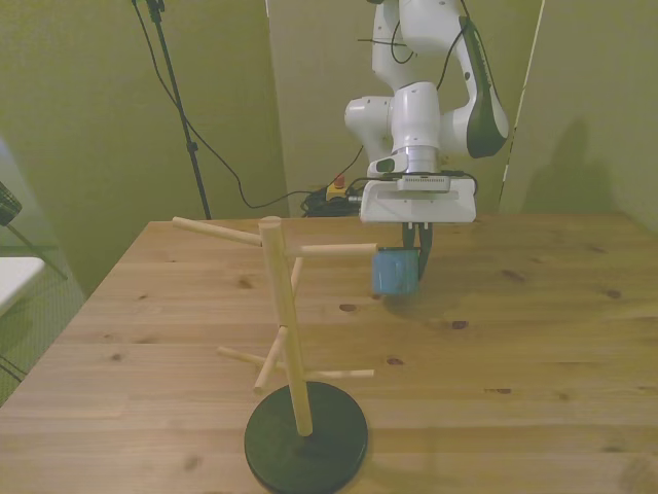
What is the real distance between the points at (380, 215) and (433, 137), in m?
0.16
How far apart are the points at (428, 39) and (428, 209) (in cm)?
33.1
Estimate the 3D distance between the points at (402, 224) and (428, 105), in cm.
20.6
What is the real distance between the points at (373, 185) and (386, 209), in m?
0.05
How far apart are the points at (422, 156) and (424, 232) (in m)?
0.13
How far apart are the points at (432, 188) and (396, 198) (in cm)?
6.4
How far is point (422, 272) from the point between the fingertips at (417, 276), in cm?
1.4
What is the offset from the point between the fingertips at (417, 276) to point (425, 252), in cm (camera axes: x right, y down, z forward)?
1.1, -4.1, -0.6
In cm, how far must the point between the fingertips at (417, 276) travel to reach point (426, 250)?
4.6
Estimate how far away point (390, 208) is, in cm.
69.0
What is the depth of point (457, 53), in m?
0.76
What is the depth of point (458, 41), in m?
0.77
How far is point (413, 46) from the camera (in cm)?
77.0
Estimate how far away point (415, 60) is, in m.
0.80
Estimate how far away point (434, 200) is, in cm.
69.0
